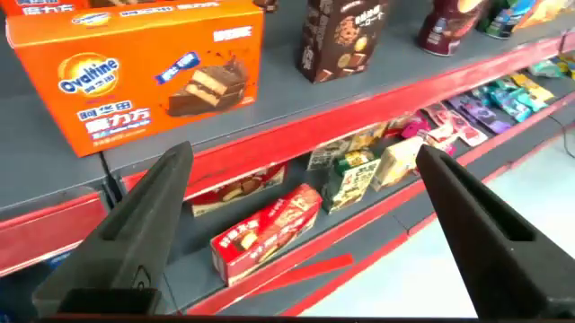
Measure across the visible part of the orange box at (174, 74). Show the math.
Actual size ≈ 17.0 cm
Edges: (33, 84), (259, 69)
Size in the image = √((259 − 33)² + (84 − 69)²) = 226 px
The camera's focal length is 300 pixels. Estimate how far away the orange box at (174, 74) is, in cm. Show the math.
Depth = focal length × actual size ÷ size in the image = 300 × 17.0 ÷ 226 = 22.6 cm
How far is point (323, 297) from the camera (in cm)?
100.0
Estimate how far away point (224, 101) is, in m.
0.286
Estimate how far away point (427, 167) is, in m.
0.116
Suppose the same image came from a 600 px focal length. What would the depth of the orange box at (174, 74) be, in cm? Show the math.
Depth = focal length × actual size ÷ size in the image = 600 × 17.0 ÷ 226 = 45.1 cm
